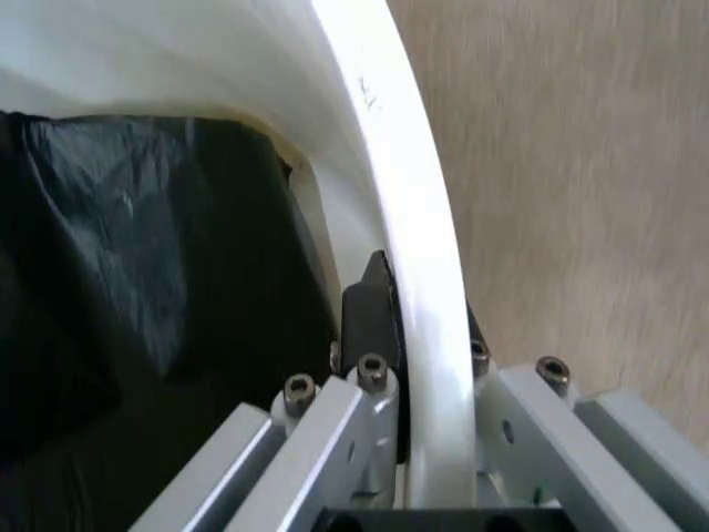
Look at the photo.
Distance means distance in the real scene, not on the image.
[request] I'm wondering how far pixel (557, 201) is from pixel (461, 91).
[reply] about 5.0 in
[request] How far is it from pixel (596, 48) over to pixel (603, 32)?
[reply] about 0.5 in
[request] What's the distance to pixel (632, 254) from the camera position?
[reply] about 13.7 in
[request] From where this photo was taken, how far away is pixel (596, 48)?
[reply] about 13.6 in
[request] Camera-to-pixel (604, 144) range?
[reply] about 13.7 in
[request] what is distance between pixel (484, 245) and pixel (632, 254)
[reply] about 5.3 in
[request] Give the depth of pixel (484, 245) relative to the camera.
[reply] about 14.9 in
